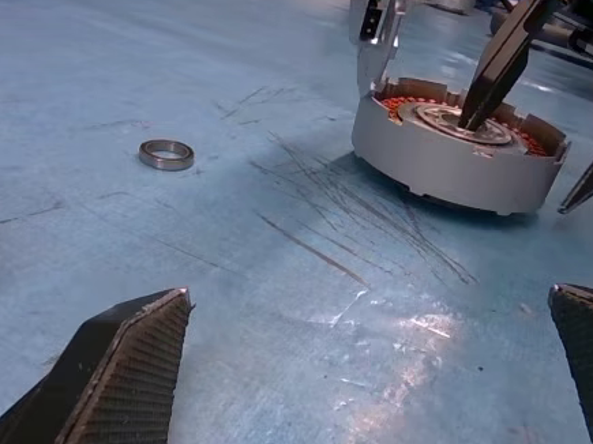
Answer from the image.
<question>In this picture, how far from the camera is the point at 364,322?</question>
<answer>14.7 cm</answer>
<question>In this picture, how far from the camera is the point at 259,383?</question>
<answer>11.9 cm</answer>
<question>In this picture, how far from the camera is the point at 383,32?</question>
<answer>19.4 cm</answer>
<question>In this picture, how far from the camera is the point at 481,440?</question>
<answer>11.5 cm</answer>
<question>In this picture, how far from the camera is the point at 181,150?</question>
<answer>22.0 cm</answer>
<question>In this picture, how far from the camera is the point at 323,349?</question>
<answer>13.4 cm</answer>
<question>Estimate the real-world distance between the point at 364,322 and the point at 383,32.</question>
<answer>10.7 cm</answer>
